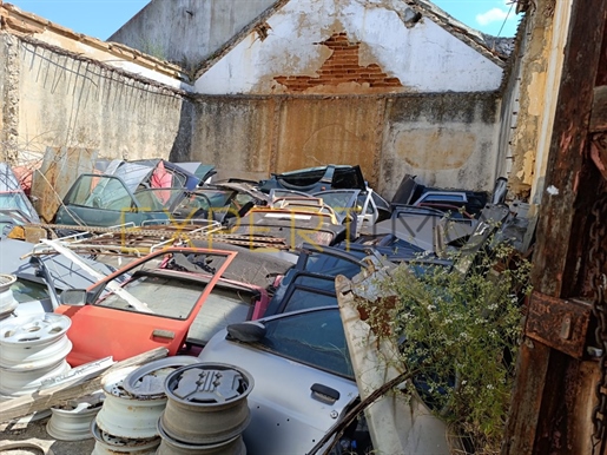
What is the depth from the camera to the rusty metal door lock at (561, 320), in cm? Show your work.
Opposite edges: (526, 317), (587, 331)
Actual size across the view ~ 16.4 cm
Apparent size = sqrt((587 - 526)**2 + (331 - 317)**2) = 63 px
Focal length ~ 430 px
Distance from the camera = focal length * actual size / apparent size = 430 * 16.4 / 63 = 111.9 cm
